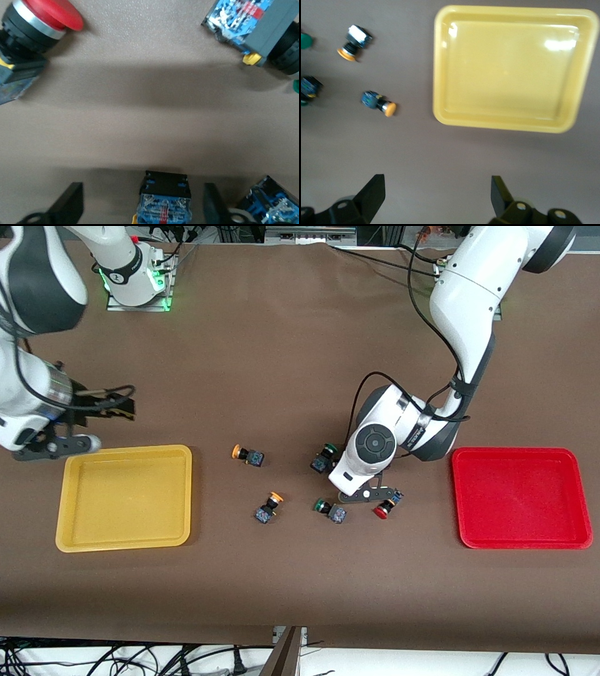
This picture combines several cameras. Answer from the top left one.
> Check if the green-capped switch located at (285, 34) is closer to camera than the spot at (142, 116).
yes
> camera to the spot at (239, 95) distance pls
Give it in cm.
Close to 15.2 centimetres.
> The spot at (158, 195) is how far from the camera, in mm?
Around 151 millimetres.
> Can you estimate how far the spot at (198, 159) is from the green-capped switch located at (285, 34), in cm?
Estimated: 10.1 centimetres.
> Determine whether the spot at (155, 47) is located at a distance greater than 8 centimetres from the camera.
yes
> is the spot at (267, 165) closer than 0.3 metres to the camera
yes
